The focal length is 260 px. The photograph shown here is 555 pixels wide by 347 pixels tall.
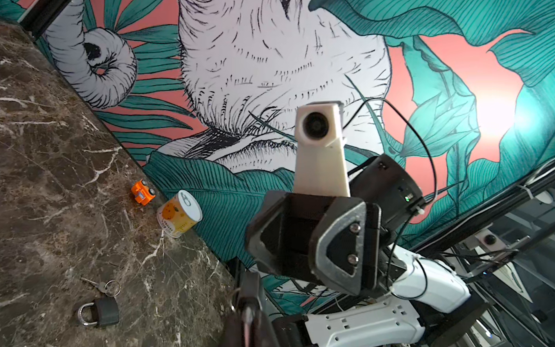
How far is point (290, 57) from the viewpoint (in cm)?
62.1

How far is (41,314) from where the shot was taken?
0.251 m

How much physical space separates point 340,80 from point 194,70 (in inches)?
13.60

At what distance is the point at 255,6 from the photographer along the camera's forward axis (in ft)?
1.925

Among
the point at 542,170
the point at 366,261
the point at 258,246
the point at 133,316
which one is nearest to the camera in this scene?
the point at 258,246

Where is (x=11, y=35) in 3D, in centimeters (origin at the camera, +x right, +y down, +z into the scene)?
(-50.5, -24.7, 44.3)

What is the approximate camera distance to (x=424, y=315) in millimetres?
434

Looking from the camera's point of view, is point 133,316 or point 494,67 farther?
point 494,67

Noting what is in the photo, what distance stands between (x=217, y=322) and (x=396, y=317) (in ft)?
1.050

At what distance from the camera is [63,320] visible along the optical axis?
0.876ft

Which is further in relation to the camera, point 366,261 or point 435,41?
point 435,41

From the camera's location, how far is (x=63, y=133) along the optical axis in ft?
1.390

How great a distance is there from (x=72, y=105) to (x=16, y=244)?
0.324 meters

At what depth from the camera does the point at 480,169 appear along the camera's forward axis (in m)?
0.744

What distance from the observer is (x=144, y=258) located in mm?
429

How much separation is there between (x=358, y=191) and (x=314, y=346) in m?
0.267

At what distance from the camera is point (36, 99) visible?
412 millimetres

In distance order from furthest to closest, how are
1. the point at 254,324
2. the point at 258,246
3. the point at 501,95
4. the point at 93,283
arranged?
the point at 501,95, the point at 93,283, the point at 258,246, the point at 254,324

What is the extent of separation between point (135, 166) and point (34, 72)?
9.57 inches

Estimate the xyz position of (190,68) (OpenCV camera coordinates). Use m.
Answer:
(-0.210, -0.233, 0.608)

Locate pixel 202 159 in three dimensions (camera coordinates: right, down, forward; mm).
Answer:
(-200, -33, 669)

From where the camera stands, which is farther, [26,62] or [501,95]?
[501,95]
